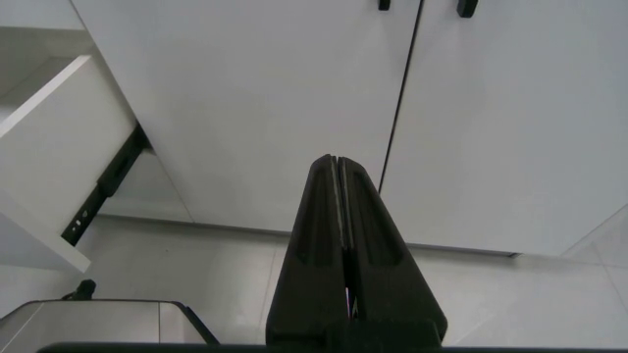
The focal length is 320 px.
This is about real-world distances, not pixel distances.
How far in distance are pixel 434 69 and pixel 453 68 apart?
0.022 meters

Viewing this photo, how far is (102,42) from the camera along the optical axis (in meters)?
0.403

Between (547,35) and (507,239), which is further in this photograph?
(507,239)

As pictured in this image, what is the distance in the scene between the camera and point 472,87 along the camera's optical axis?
0.393 metres

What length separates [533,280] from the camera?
703 millimetres

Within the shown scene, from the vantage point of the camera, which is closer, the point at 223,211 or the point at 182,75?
the point at 182,75

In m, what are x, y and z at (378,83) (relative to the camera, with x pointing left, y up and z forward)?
(-0.085, 0.119, 0.408)

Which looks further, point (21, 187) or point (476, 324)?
point (476, 324)

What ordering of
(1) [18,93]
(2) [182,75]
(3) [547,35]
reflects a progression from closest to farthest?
(3) [547,35]
(2) [182,75]
(1) [18,93]

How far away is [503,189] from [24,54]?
0.915m

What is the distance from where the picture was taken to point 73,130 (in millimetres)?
410

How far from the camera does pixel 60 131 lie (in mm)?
393

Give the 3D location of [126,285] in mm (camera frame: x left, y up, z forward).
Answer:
(426, -251, 732)

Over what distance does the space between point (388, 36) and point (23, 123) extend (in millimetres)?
413

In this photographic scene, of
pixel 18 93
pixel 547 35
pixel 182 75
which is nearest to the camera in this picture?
pixel 547 35

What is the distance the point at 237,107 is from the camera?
1.518 ft

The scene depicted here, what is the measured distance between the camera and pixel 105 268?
0.759 metres

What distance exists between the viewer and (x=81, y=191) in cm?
43.4

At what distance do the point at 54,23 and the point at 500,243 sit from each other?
0.813 meters

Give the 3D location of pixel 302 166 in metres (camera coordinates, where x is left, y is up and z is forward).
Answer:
(0.016, 0.018, 0.550)

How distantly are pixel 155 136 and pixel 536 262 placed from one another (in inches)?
33.14

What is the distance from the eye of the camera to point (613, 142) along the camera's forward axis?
42.5 centimetres

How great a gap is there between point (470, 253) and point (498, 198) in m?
0.253
